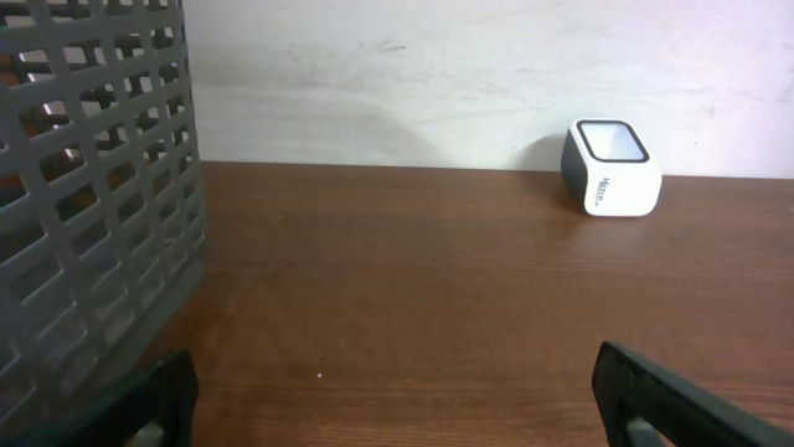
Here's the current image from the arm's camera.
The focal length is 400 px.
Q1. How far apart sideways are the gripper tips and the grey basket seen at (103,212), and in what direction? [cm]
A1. left by 17.5 centimetres

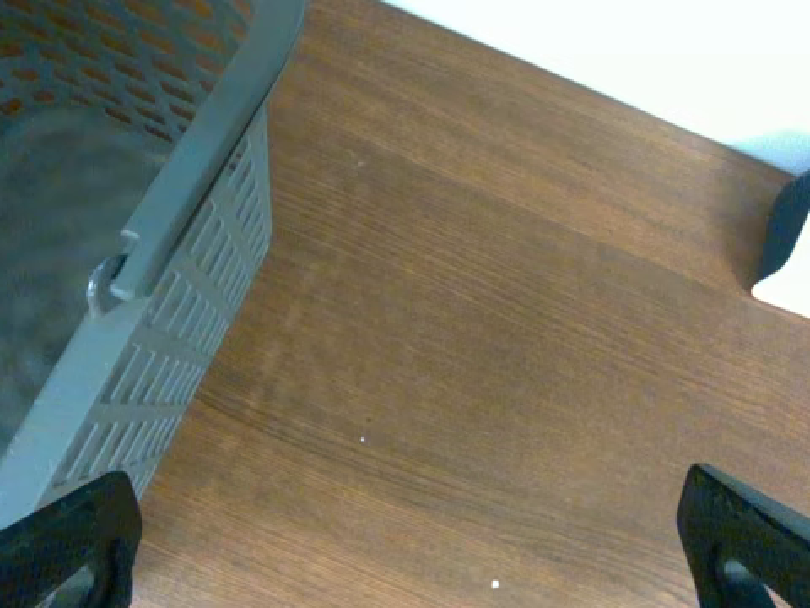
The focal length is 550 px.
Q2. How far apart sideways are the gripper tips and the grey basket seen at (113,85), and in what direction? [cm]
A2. left by 23.3 centimetres

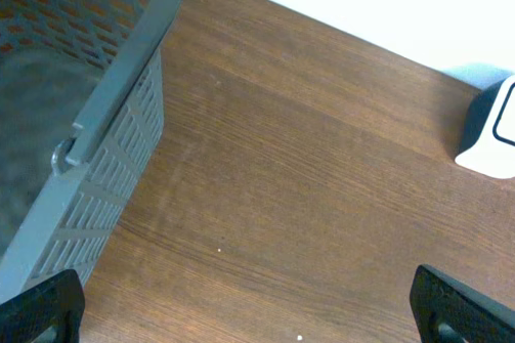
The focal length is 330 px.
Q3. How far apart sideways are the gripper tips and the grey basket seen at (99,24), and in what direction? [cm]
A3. left by 16.8 centimetres

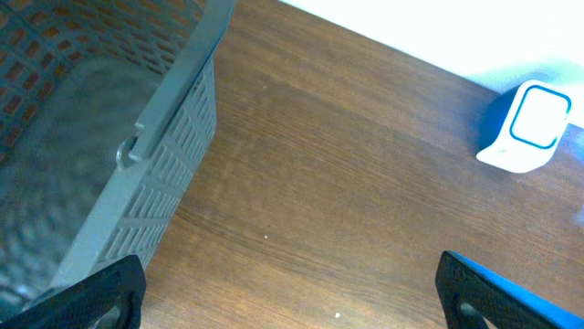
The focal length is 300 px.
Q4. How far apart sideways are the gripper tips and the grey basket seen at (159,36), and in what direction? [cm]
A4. left by 16.9 centimetres

